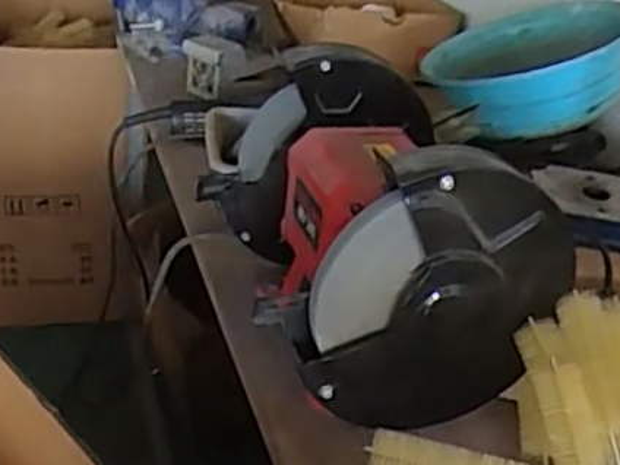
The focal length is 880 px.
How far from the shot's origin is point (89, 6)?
218.8 cm

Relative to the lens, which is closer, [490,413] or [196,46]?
[490,413]

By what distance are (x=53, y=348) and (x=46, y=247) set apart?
9.69 inches

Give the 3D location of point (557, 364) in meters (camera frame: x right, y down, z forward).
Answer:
(0.180, 0.096, 0.635)

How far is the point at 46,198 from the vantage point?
1.809 metres

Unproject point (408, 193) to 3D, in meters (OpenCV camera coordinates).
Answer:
(0.068, -0.027, 0.604)

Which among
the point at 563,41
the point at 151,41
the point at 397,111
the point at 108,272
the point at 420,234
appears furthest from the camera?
the point at 108,272

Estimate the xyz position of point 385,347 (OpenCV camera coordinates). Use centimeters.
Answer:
(5.7, 8.6, 65.8)

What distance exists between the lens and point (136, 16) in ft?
5.344

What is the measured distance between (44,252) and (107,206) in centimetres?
18.0

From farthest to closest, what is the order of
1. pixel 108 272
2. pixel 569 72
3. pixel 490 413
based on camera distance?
pixel 108 272, pixel 569 72, pixel 490 413

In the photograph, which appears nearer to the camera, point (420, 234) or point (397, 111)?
point (420, 234)

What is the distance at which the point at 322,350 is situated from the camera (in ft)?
2.130

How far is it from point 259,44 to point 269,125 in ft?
2.216

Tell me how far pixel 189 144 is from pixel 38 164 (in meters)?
0.678

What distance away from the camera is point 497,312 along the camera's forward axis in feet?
2.224

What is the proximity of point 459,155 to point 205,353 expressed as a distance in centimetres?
88.8

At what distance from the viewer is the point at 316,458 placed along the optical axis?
687mm

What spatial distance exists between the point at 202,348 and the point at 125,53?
1.960 feet

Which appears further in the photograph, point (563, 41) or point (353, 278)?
point (563, 41)

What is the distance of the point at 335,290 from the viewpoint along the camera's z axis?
0.630 meters

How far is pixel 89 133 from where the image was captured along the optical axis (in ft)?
5.669

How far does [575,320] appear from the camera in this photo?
0.666 metres
